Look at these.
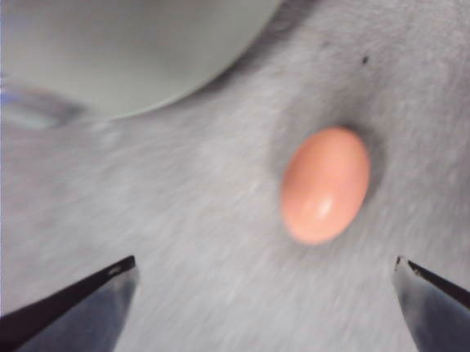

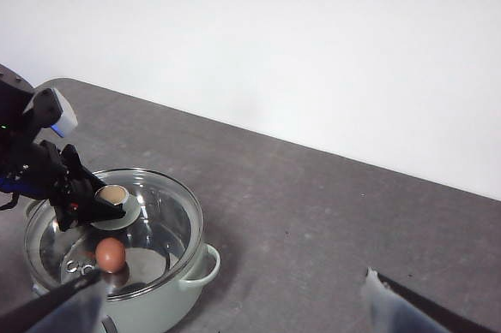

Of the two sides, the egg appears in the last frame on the left.
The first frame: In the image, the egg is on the right.
